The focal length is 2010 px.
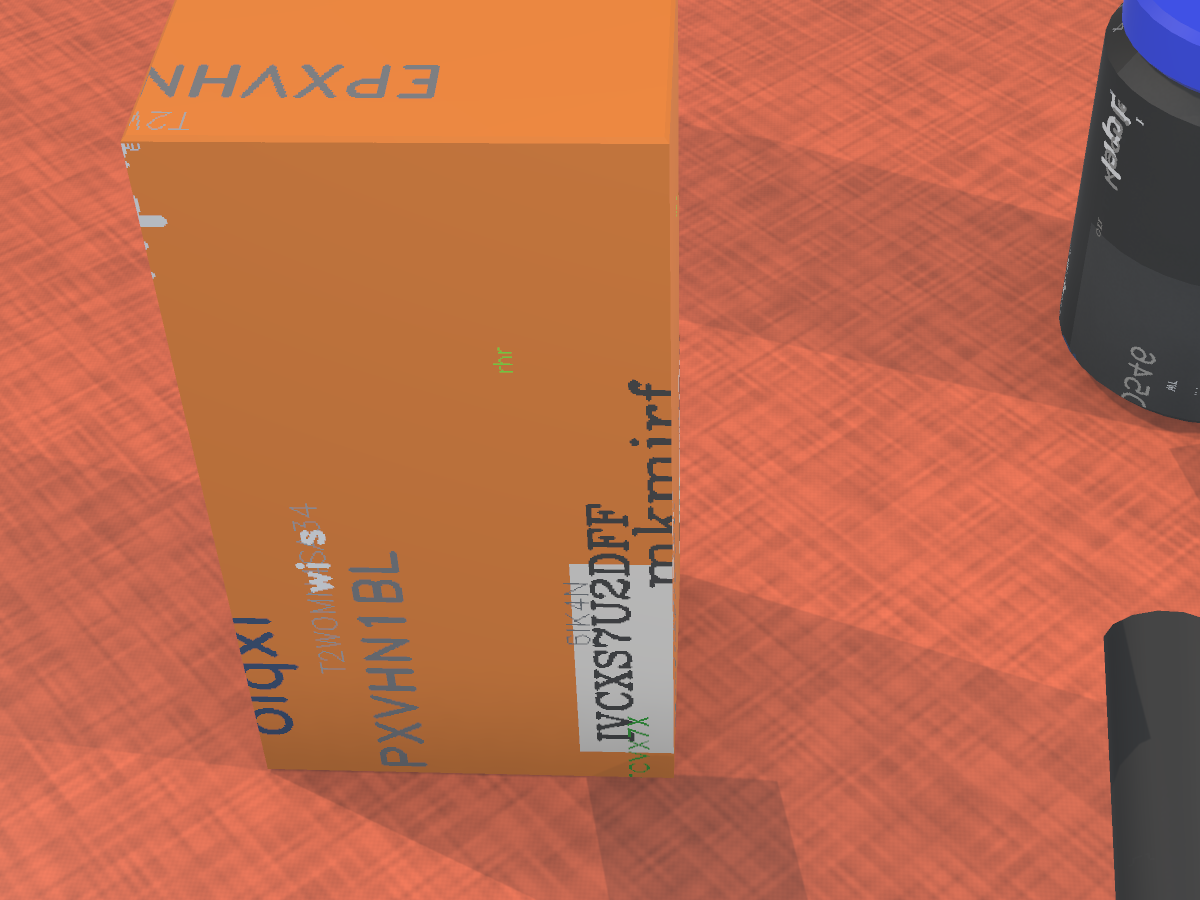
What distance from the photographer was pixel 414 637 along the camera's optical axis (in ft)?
1.37

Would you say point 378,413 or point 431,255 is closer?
point 431,255

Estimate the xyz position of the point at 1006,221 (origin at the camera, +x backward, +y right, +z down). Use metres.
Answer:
(-0.592, 0.120, -0.067)

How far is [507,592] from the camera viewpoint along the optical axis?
1.338ft

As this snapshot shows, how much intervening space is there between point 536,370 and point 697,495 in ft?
0.51

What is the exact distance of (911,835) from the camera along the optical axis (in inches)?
17.15

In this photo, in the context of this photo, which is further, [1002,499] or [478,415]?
[1002,499]

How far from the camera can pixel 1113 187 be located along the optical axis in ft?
1.62

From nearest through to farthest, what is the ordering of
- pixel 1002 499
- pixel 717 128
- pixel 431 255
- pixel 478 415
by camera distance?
pixel 431 255 → pixel 478 415 → pixel 1002 499 → pixel 717 128

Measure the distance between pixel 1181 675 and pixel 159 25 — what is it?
446 millimetres

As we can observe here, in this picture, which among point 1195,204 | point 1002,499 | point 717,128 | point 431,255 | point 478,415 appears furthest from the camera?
point 717,128

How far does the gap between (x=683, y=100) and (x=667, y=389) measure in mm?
293

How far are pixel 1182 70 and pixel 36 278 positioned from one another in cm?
32.5

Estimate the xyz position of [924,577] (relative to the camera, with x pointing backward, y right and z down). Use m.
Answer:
(-0.490, 0.079, 0.031)

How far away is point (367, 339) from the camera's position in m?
0.36

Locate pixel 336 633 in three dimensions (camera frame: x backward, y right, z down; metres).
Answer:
(-0.419, -0.055, 0.038)

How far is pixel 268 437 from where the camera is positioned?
1.250 feet

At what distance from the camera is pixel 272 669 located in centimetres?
42.8

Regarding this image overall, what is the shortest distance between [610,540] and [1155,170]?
0.18 m

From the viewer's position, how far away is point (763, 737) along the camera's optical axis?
0.46 m

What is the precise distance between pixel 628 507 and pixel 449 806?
9.6 centimetres

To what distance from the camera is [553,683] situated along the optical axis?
42.7 cm

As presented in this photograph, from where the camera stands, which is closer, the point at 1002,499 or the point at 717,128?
the point at 1002,499
